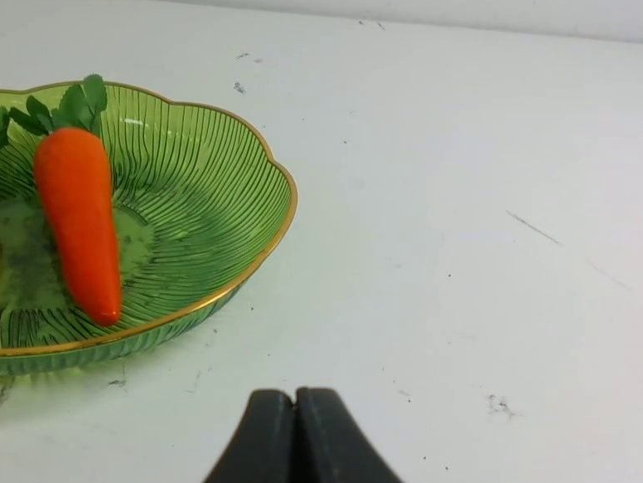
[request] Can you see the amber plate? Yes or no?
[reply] No.
[request] Estimate the distance from the camera to the green plate near (212, 187). Use cm. Round it. If something is missing from the image, reply none.
[reply] 42
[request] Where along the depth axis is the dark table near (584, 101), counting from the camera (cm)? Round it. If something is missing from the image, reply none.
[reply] none
